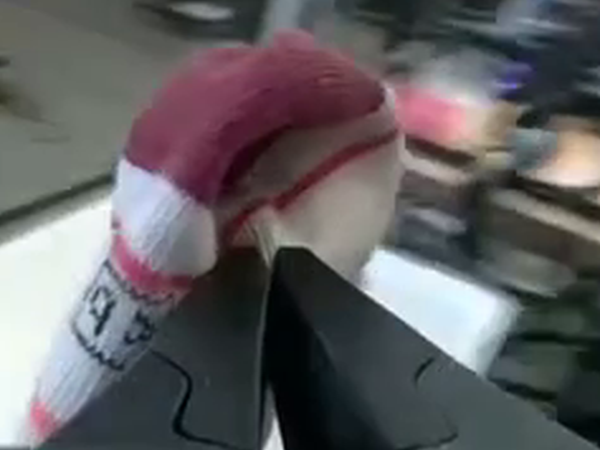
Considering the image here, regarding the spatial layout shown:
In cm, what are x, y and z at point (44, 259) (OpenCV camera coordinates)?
(-16.9, 2.3, 53.0)

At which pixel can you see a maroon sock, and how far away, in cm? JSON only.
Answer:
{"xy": [244, 152], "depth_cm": 10.3}

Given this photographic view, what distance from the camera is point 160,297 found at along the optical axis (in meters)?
0.10

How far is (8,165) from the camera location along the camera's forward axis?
10.366ft

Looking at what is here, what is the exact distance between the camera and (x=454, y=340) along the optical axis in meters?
0.64

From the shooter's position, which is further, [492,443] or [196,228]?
[196,228]

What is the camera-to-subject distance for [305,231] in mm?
115

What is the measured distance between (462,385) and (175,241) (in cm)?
4.3

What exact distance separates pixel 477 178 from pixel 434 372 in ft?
5.62

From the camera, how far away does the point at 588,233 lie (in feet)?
5.43

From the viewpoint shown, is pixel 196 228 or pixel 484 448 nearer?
pixel 484 448

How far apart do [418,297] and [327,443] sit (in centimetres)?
57.9

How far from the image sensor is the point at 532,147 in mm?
1697

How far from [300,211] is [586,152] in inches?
75.81

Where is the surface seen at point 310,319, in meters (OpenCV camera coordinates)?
(0.001, 0.009, 0.084)

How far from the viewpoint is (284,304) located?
0.09 m

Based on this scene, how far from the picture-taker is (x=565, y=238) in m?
1.65

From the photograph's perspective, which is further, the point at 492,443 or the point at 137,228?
the point at 137,228
